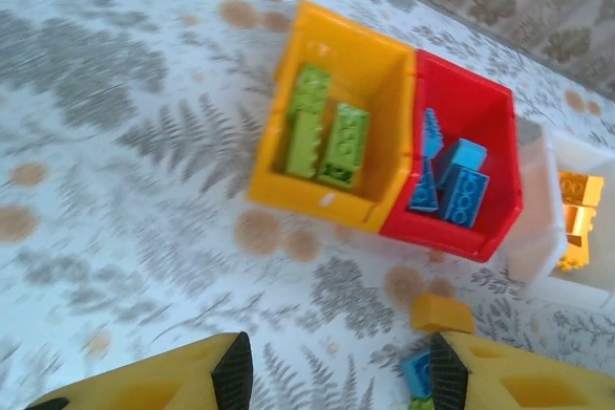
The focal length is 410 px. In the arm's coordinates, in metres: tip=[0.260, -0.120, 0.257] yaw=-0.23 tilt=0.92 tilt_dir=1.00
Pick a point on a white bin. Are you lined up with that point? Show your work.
White bin: at (539, 222)
Where the gripper would land if lowered vertically: (208, 368)
Error right in the image ≈ 0.299 m
Error up in the image ≈ 0.132 m
Image right, in the arm's axes = (cos(yaw), sin(yaw)) = (cos(-0.23), sin(-0.23)) = (0.974, -0.228)
Image up, in the arm's axes = (-sin(yaw), cos(yaw)) = (0.228, 0.974)
Move = error right × image right + error up × image up = 0.299 × (0.974, -0.228) + 0.132 × (0.228, 0.974) = (0.321, 0.060) m
New position = tip + move = (0.260, -0.120) + (0.321, 0.060) = (0.581, -0.060) m
Distance to move = √(0.321² + 0.060²) = 0.327 m
Lined up (within 0.02 m)? 0.327 ≥ 0.02, so no
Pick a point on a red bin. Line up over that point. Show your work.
Red bin: at (468, 107)
Where the gripper would land if lowered vertically: (208, 368)
Error right in the image ≈ 0.243 m
Error up in the image ≈ 0.262 m
Image right, in the arm's axes = (cos(yaw), sin(yaw)) = (cos(-0.23), sin(-0.23)) = (0.974, -0.228)
Image up, in the arm's axes = (-sin(yaw), cos(yaw)) = (0.228, 0.974)
Move = error right × image right + error up × image up = 0.243 × (0.974, -0.228) + 0.262 × (0.228, 0.974) = (0.296, 0.200) m
New position = tip + move = (0.260, -0.120) + (0.296, 0.200) = (0.556, 0.080) m
Distance to move = √(0.296² + 0.200²) = 0.357 m
Lined up to begin with (within 0.02 m)? 0.357 ≥ 0.02, so no
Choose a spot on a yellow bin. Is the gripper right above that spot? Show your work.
Yellow bin: at (356, 65)
Where the gripper would land if lowered vertically: (208, 368)
Error right in the image ≈ 0.109 m
Error up in the image ≈ 0.280 m
Image right, in the arm's axes = (cos(yaw), sin(yaw)) = (cos(-0.23), sin(-0.23)) = (0.974, -0.228)
Image up, in the arm's axes = (-sin(yaw), cos(yaw)) = (0.228, 0.974)
Move = error right × image right + error up × image up = 0.109 × (0.974, -0.228) + 0.280 × (0.228, 0.974) = (0.170, 0.248) m
New position = tip + move = (0.260, -0.120) + (0.170, 0.248) = (0.430, 0.128) m
Distance to move = √(0.170² + 0.248²) = 0.301 m
Lined up (within 0.02 m)? 0.301 ≥ 0.02, so no
